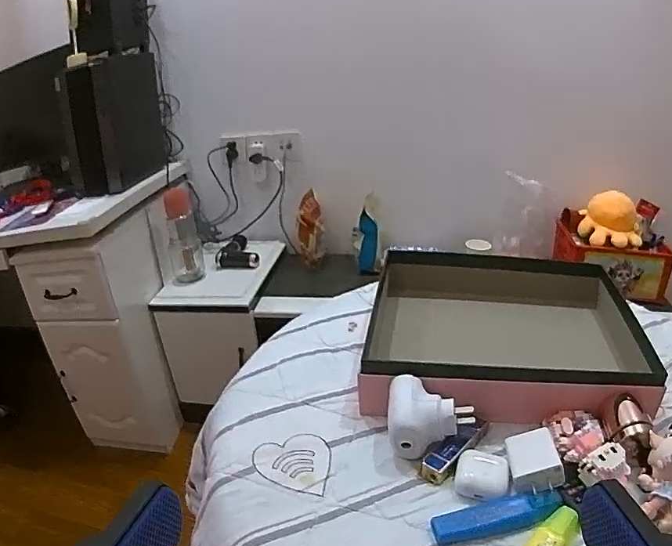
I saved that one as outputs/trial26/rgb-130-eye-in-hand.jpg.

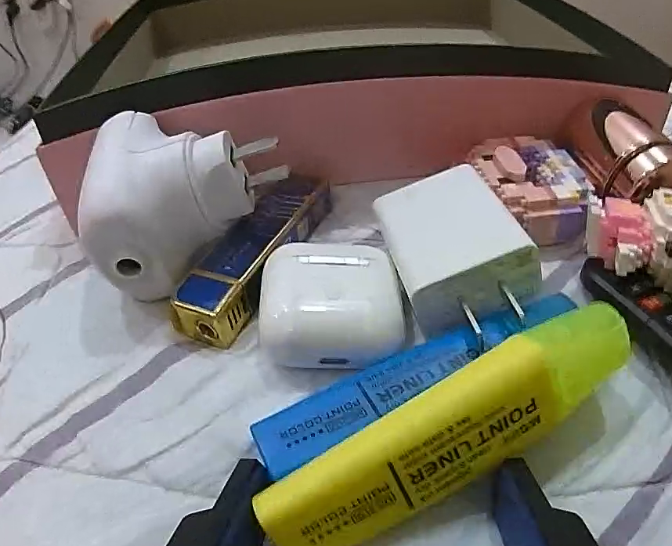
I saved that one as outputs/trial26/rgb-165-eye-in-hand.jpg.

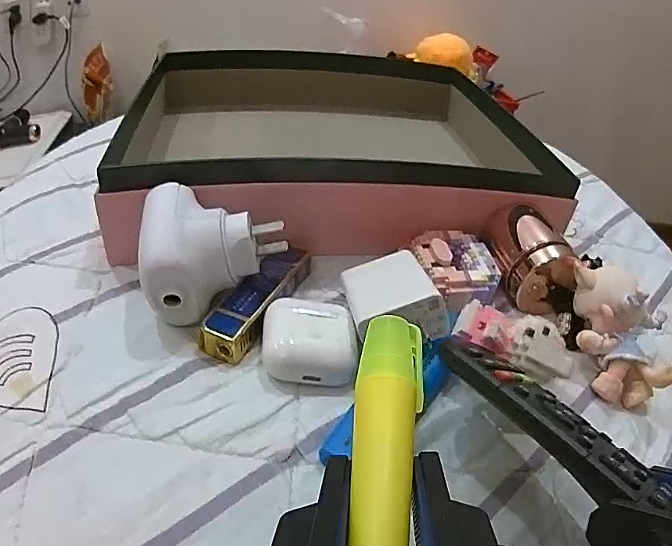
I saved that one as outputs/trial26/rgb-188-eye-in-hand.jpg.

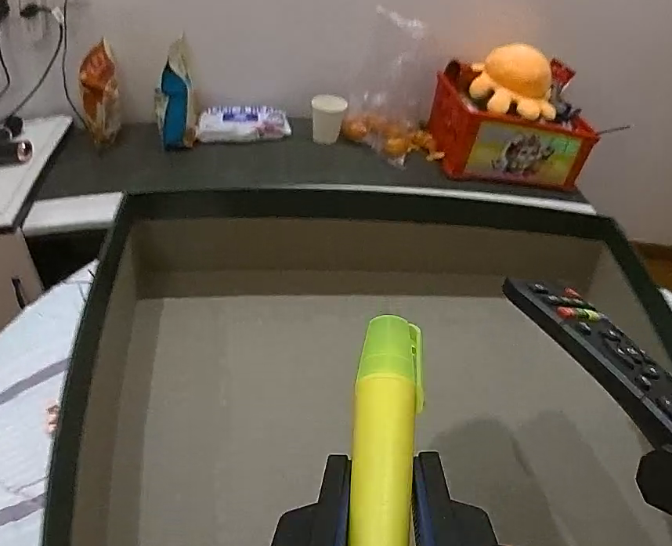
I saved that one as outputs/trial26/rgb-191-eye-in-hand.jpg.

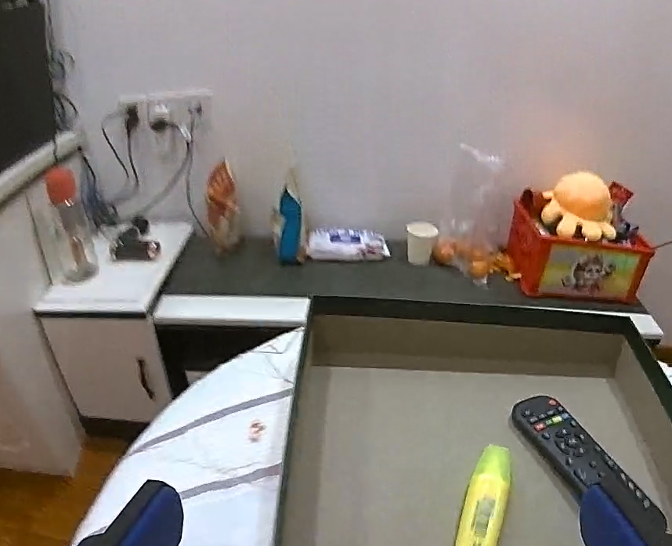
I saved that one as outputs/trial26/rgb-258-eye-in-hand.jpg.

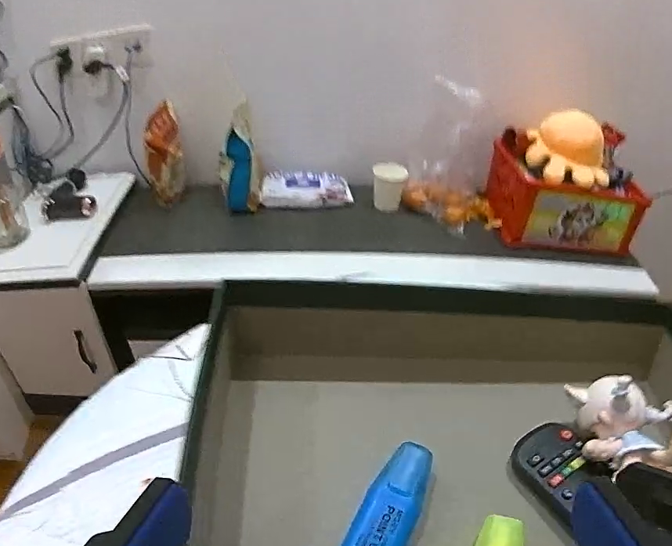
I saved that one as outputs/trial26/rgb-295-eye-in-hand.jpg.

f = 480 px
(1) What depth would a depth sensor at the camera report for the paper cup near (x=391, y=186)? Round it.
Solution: It's about 101 cm away.
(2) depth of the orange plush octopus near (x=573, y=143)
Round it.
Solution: Looks like 88 cm.
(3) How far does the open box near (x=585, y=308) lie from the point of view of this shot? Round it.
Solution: Close to 26 cm.
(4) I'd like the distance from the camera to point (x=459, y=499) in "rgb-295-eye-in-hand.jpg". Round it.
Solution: 21 cm, roughly.
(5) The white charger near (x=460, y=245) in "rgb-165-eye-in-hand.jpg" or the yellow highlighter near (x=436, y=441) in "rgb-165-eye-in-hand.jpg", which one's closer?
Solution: Going with the yellow highlighter.
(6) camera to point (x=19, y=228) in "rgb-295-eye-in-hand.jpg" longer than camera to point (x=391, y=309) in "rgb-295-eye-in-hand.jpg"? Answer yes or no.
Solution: Yes
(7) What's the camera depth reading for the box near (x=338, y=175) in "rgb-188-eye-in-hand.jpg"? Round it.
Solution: About 25 cm.
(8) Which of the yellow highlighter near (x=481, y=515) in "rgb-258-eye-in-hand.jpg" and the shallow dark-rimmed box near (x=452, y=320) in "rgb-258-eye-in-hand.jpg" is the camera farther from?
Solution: The shallow dark-rimmed box is more distant.
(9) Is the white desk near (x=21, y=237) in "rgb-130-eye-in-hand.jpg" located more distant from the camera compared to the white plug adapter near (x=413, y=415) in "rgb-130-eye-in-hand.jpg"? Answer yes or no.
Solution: Yes
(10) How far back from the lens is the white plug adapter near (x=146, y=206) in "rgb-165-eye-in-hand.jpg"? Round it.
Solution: About 14 cm.
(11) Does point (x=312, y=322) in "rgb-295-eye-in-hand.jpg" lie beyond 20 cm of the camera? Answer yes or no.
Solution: Yes
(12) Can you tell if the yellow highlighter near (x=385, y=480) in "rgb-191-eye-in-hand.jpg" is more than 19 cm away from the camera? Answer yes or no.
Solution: No
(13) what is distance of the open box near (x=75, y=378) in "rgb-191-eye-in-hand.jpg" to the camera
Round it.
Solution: The open box near (x=75, y=378) in "rgb-191-eye-in-hand.jpg" sits about 15 cm away.
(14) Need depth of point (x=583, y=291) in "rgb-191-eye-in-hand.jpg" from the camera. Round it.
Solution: That's 28 cm.
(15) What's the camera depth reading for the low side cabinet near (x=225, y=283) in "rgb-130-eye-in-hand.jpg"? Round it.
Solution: Depth: 130 cm.
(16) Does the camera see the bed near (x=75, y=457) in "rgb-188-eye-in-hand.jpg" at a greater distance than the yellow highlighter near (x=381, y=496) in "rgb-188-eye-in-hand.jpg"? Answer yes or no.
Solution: Yes
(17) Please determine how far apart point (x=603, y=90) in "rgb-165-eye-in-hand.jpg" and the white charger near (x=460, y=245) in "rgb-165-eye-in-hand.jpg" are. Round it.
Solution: They're about 12 cm apart.
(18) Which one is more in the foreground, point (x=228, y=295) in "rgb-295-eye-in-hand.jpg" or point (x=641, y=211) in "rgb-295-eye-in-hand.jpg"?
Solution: The closer one is point (x=228, y=295) in "rgb-295-eye-in-hand.jpg".
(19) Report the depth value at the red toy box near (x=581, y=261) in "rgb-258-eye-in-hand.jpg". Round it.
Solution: It's 102 cm away.
